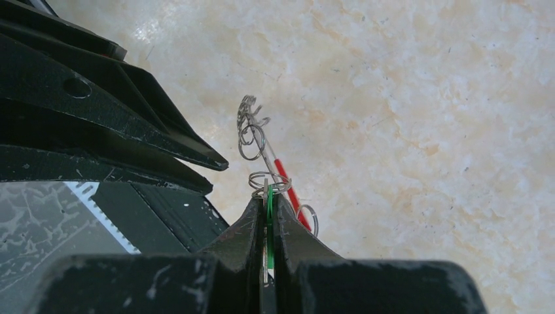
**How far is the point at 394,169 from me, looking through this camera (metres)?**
0.375 m

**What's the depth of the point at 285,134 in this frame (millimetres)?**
362 mm

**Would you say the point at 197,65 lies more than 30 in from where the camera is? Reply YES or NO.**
NO

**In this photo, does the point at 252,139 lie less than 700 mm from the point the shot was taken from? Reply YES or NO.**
YES

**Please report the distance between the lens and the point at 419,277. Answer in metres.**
0.032 m

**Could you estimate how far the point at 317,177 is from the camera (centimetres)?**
37.4 cm

